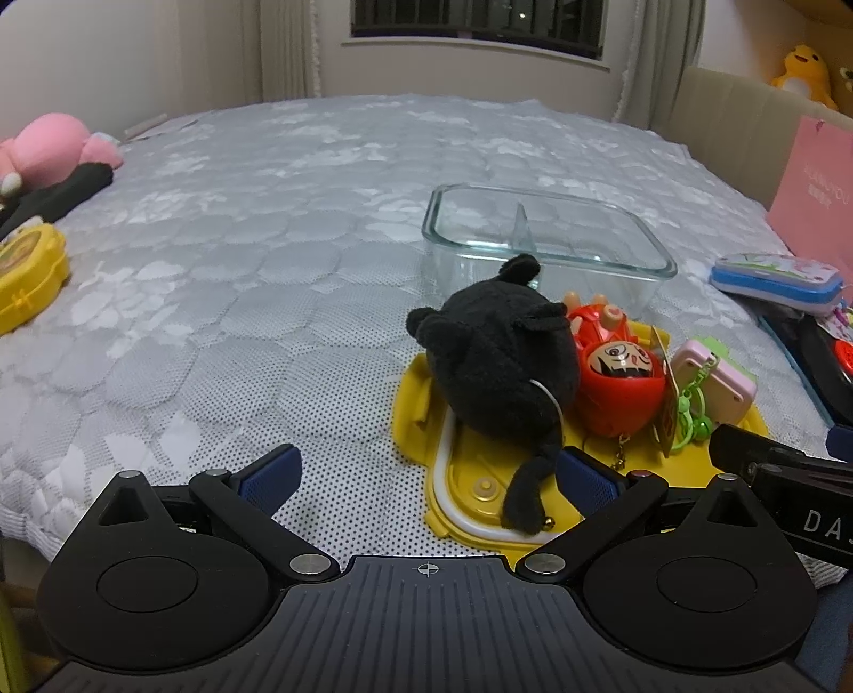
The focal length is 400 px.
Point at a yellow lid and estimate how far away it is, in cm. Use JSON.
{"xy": [475, 496], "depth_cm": 17.5}
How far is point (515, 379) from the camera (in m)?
0.16
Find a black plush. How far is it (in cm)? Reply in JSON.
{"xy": [499, 367], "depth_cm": 15.6}
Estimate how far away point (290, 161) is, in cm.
55.7
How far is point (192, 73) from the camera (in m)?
1.18
